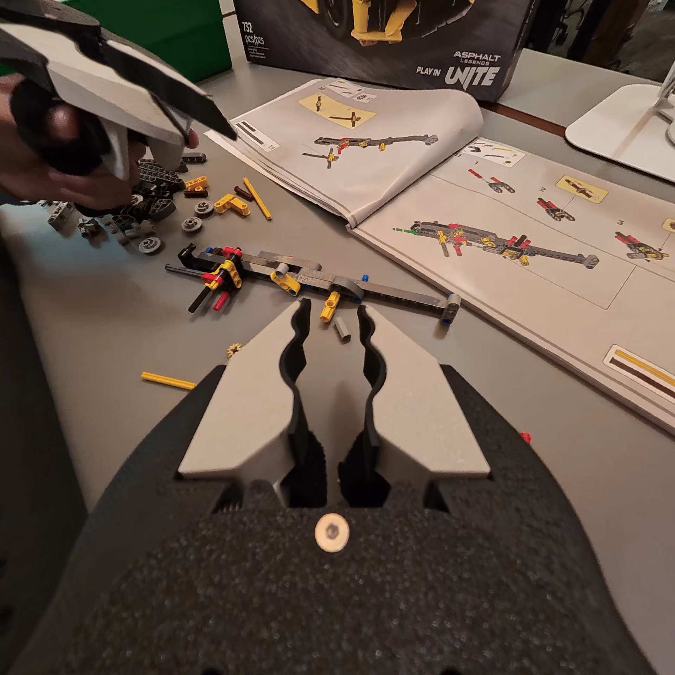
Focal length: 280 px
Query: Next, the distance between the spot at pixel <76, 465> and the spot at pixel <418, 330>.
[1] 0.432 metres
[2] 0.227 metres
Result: 2
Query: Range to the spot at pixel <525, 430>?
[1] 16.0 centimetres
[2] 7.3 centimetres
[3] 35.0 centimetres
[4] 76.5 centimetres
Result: 1
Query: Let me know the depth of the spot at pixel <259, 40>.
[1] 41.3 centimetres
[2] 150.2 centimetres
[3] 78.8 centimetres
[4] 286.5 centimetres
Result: 1
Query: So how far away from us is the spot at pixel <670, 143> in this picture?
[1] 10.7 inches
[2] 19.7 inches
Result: 1
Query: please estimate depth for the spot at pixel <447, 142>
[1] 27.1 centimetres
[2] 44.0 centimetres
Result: 1
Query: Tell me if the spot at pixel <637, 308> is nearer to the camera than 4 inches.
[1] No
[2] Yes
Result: 1
